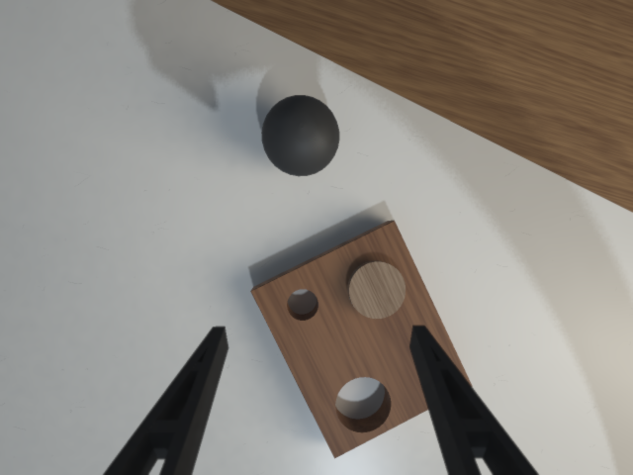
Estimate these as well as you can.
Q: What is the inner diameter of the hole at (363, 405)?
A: about 44 mm
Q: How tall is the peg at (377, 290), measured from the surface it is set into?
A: about 8 mm
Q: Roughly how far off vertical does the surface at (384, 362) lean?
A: about 90 degrees
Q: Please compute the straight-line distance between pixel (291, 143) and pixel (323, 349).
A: about 155 mm
